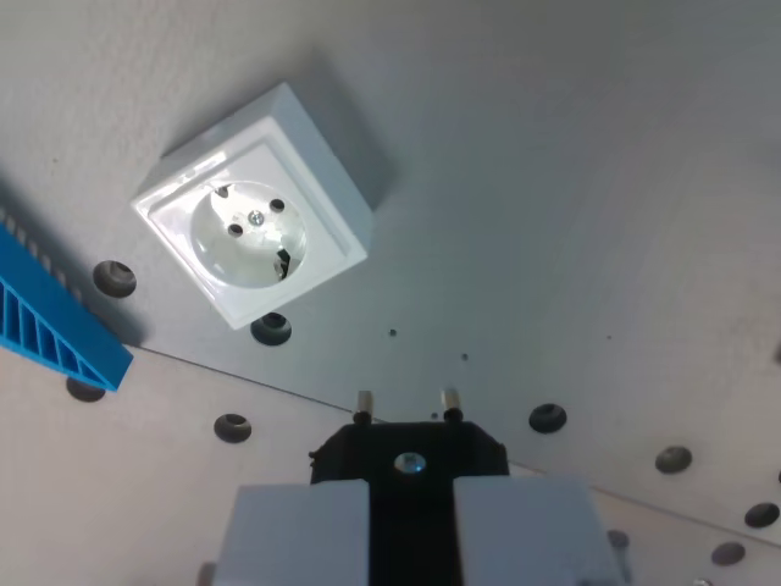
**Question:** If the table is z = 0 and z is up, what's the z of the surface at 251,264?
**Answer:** ~4 centimetres.

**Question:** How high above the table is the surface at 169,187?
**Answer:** ~4 centimetres.

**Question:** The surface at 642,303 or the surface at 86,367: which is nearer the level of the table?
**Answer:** The surface at 642,303.

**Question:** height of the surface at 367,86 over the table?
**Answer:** ~0 centimetres.

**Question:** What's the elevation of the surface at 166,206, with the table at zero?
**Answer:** ~5 centimetres.

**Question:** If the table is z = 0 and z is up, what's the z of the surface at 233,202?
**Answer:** ~3 centimetres.

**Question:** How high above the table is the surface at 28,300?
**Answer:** ~3 centimetres.

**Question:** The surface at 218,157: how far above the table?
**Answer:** ~4 centimetres.

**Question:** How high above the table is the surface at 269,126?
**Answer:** ~5 centimetres.

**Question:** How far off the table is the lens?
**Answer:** ~29 centimetres.

